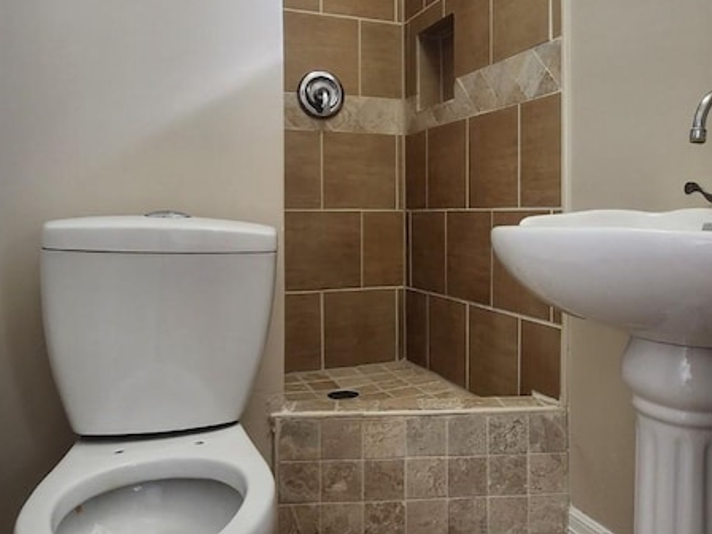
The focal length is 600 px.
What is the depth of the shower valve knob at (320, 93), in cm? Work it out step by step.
Opposite edges: (320, 70), (320, 121)
Actual span ≈ 19.0 cm
Span in pixels = 121 - 70 = 51 px
Depth = focal length · actual span / span in pixels = 600 · 19.0 / 51 = 223.5 cm
